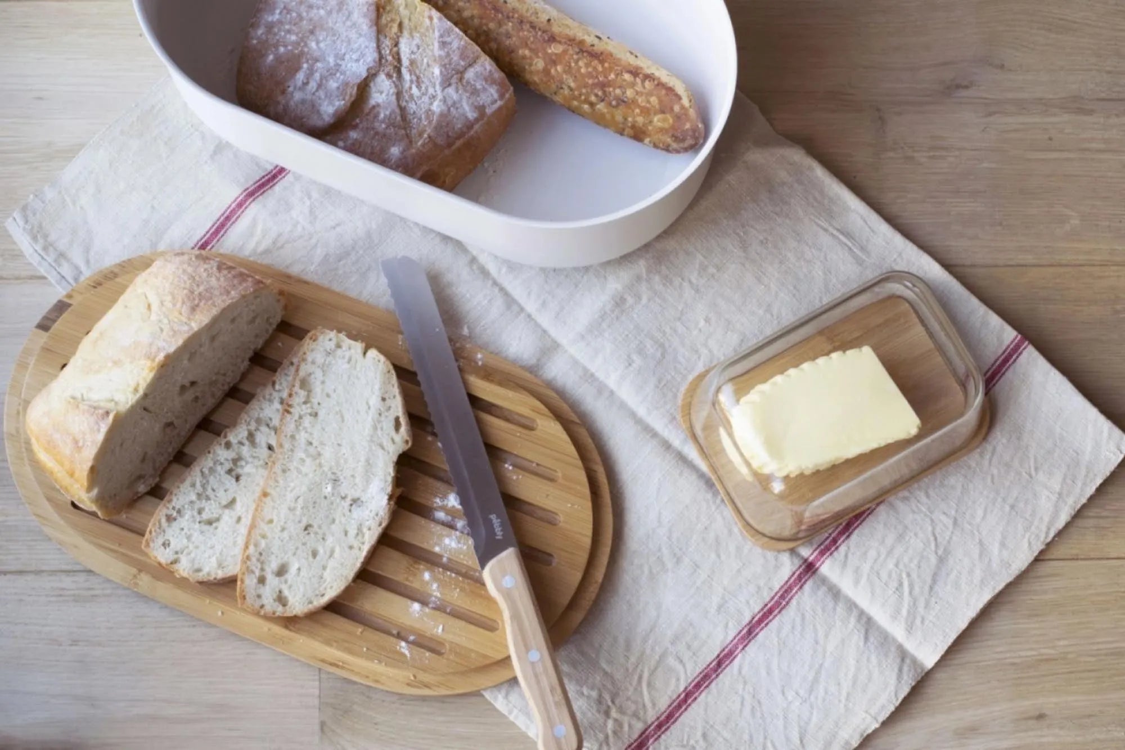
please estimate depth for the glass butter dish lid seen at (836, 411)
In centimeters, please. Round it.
88cm
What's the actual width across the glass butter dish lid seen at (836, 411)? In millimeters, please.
120mm
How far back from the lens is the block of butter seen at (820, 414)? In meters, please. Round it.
0.88m
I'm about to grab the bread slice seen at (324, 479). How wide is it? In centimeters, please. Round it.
8cm
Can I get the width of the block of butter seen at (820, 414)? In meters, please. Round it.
0.06m
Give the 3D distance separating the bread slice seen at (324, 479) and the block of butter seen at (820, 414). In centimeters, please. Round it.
30cm
